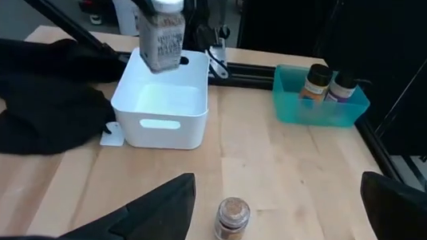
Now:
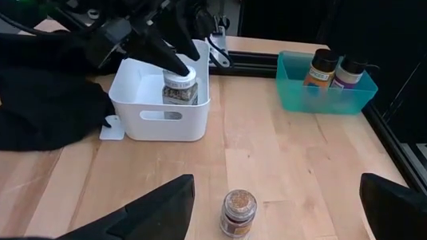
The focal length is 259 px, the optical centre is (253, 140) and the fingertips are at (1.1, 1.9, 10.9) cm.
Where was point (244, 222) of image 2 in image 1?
[237, 229]
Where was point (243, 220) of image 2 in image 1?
[237, 227]
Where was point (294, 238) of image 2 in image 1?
out of view
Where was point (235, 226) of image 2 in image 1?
[229, 233]
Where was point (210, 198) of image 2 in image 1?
[205, 205]
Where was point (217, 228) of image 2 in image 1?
[211, 234]
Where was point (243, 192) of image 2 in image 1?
[238, 200]
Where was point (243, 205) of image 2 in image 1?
[237, 212]
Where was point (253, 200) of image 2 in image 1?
[246, 208]
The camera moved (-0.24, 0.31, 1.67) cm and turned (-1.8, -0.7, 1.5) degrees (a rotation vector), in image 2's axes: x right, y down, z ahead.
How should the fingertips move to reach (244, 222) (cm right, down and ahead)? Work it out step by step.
Match in image 1: (237, 229)
Lens distortion: small
With the camera's turn undone = (237, 229) rotated by (1.8, 0.7, -1.5) degrees = (243, 220)
Shift in y = 220 - 222 = -2 px, too small to triangulate
Estimated depth ≈ 29.7 cm
Right of the camera = (x - centre x) × depth / focal length = (244 - 253) × 29.7 / 259 = -1.0 cm
Down from the camera = (y - centre y) × depth / focal length = (222 - 140) × 29.7 / 259 = 9.4 cm
From the fingertips = (right, down, depth) - fingertips = (-1.0, 9.4, 29.7) - (1.1, 1.9, 10.9) = (-2.1, 7.5, 18.8) cm
Between the fingers? no
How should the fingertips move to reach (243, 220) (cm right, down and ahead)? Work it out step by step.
Match in image 1: (237, 227)
Lens distortion: small
With the camera's turn undone = (237, 227) rotated by (1.8, 0.7, -1.5) degrees = (242, 218)
Shift in y = 218 - 220 = -2 px, too small to triangulate
Estimated depth ≈ 29.4 cm
Right of the camera = (x - centre x) × depth / focal length = (243 - 253) × 29.4 / 259 = -1.1 cm
Down from the camera = (y - centre y) × depth / focal length = (220 - 140) × 29.4 / 259 = 9.1 cm
From the fingertips = (right, down, depth) - fingertips = (-1.1, 9.1, 29.4) - (1.1, 1.9, 10.9) = (-2.2, 7.2, 18.5) cm
Between the fingers? no
